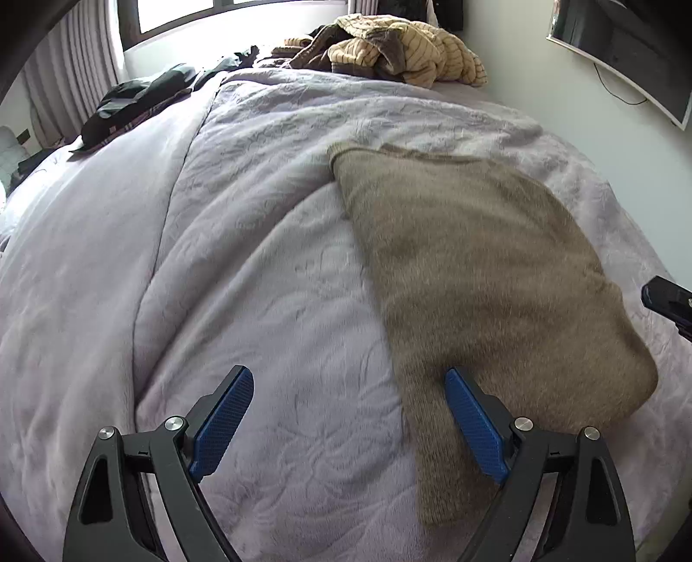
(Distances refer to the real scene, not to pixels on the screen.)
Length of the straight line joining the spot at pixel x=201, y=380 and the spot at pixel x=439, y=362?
I get 14.0 centimetres.

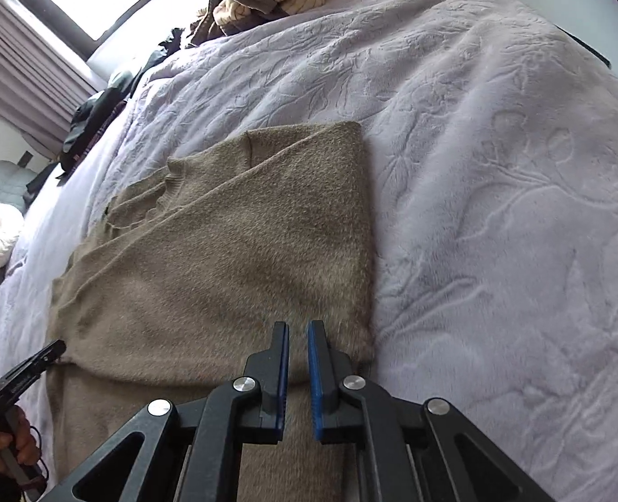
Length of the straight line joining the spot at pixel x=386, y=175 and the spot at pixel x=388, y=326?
I get 8.5 centimetres.

